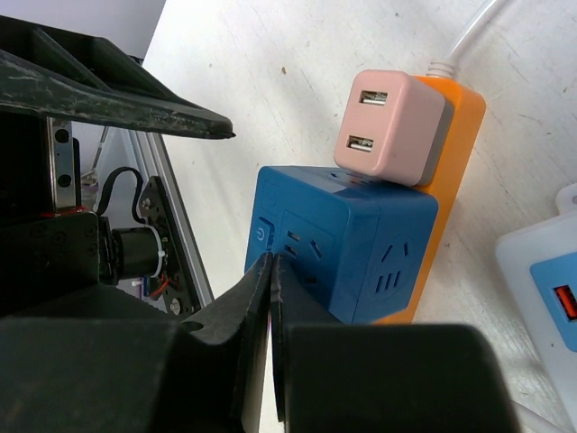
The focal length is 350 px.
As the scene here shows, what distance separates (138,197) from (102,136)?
0.257 metres

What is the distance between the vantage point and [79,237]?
6.45 inches

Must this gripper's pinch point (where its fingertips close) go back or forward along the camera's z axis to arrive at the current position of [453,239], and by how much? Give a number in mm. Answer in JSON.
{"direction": "forward", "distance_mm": 41}

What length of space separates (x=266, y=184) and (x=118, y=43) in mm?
513

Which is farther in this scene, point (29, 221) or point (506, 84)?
point (506, 84)

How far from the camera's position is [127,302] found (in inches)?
6.45

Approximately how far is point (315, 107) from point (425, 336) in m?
0.247

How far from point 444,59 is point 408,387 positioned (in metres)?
0.201

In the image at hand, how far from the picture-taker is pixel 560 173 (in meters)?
0.155

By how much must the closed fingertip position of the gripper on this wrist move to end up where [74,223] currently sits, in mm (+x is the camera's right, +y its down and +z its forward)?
(-92, -16, 11)

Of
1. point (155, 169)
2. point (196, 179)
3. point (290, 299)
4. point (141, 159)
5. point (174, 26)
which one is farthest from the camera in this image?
point (141, 159)

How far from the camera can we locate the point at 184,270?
0.410 m

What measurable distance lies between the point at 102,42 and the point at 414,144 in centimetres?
13.2

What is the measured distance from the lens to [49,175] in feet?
0.507

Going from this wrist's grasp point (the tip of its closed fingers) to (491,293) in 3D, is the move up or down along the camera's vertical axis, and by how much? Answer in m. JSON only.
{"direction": "down", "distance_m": 0.020}

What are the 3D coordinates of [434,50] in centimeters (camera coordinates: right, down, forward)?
(8.1, -9.5, 19.4)

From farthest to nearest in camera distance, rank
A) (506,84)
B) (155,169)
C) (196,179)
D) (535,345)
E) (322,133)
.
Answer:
1. (155,169)
2. (196,179)
3. (322,133)
4. (506,84)
5. (535,345)

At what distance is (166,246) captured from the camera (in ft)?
1.421

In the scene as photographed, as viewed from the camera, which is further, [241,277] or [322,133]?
[322,133]

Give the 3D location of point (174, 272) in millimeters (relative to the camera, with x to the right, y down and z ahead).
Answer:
(-137, 61, 423)

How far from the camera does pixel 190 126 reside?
0.107 metres

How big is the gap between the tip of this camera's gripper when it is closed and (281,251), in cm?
0.6

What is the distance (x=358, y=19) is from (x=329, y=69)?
0.117 ft

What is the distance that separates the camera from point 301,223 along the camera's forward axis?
0.141 metres

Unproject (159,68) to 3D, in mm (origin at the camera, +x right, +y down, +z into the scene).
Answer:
(-172, -204, 464)

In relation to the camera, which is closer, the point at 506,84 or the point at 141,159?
the point at 506,84

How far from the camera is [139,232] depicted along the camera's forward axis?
1.387 ft
